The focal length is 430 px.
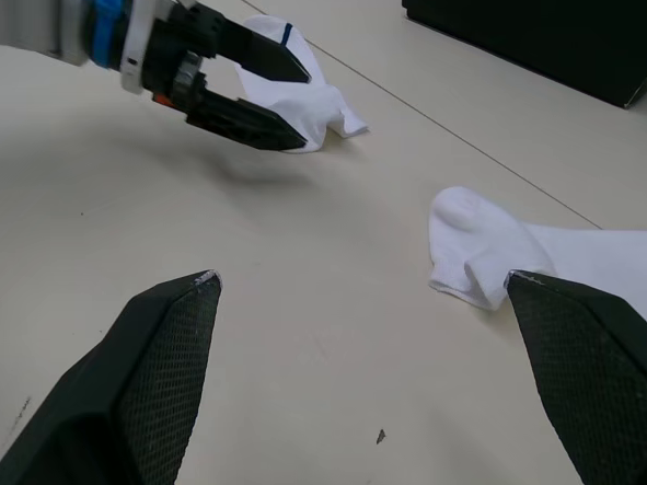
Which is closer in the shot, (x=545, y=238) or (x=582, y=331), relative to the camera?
(x=582, y=331)

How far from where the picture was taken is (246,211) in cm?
27.7

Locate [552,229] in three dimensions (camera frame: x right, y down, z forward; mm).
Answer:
(159, -9, 294)

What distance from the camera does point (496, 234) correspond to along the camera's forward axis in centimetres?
26.4

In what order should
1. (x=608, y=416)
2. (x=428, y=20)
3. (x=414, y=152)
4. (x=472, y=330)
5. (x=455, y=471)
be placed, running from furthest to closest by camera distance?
(x=428, y=20) → (x=414, y=152) → (x=472, y=330) → (x=455, y=471) → (x=608, y=416)

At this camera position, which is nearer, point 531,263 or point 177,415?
point 177,415

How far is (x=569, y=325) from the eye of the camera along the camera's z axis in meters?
0.08

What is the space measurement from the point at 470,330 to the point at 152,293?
0.19 m

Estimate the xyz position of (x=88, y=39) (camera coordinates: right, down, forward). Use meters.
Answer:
(-0.136, -0.117, 0.247)

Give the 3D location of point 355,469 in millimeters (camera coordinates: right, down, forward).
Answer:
(13, 90, 171)

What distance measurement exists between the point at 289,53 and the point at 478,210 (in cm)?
17.6

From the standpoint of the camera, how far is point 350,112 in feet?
1.22

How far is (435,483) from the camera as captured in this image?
167mm

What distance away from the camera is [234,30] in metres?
0.30

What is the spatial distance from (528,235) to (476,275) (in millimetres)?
52

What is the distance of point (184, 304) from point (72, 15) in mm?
237

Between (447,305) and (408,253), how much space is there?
4.3 centimetres

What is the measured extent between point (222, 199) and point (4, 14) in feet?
0.49

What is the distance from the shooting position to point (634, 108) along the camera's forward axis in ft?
1.50

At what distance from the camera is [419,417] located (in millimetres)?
188

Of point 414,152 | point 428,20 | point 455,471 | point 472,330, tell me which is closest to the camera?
point 455,471

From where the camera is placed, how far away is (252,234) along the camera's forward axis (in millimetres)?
262

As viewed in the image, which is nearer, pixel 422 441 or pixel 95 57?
pixel 422 441
